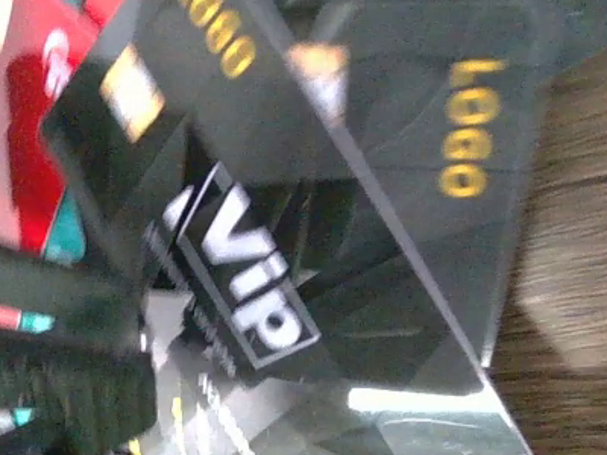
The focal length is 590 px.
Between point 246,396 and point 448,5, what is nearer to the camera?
point 448,5

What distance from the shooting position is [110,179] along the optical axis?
0.10 m

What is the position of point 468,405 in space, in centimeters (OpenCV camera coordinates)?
(2.3, 2.5, 8.2)

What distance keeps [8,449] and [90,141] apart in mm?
53

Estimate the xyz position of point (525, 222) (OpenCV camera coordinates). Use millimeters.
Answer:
(27, 0, 74)

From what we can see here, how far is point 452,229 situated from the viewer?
76 millimetres

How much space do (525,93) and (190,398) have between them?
0.08 metres

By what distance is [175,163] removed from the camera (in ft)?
0.31

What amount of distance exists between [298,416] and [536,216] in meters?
0.05

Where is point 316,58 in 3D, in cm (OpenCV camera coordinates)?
(0.1, -2.1, 7.8)

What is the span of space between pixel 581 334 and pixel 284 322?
0.04 metres

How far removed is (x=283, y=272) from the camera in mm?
90

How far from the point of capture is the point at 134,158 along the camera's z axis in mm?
97

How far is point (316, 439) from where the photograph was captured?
9.8cm

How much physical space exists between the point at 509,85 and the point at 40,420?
0.08m

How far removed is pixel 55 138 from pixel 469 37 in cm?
7.4

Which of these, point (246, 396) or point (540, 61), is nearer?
point (540, 61)

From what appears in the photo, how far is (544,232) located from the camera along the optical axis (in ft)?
0.24

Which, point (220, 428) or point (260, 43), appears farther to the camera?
point (220, 428)

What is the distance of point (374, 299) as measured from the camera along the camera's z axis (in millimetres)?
84

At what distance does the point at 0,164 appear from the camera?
118mm
